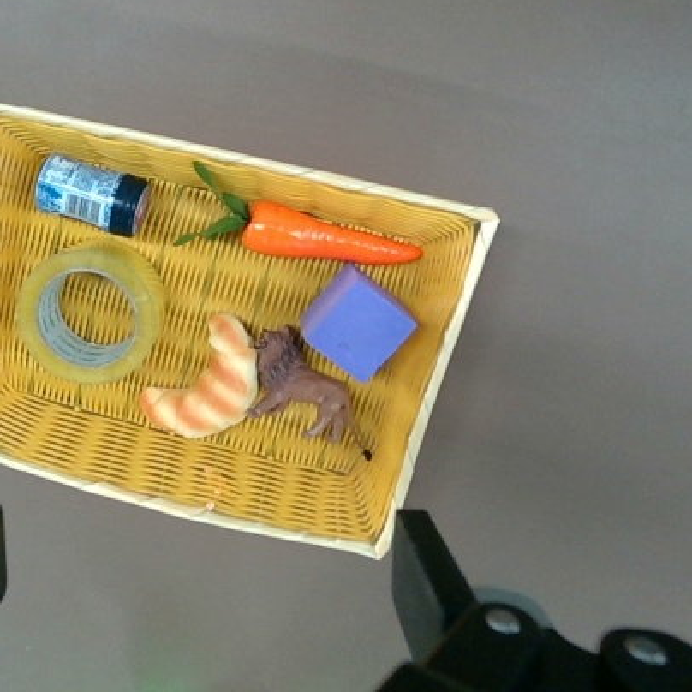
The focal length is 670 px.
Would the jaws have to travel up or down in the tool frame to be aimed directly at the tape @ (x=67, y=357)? Down.
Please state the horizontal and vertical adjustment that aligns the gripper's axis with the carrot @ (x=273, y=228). 3.3 cm to the right / 6.1 cm up.
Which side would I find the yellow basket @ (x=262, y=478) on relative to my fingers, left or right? Right.
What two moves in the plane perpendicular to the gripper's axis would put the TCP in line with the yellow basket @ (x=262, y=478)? 2.6 cm to the right / 15.3 cm down.
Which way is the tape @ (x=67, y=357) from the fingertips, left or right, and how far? 13.3 cm to the left.
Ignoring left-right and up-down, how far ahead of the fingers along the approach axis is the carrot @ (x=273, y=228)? 36.0 cm.
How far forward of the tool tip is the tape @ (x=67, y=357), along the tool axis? 37.2 cm.
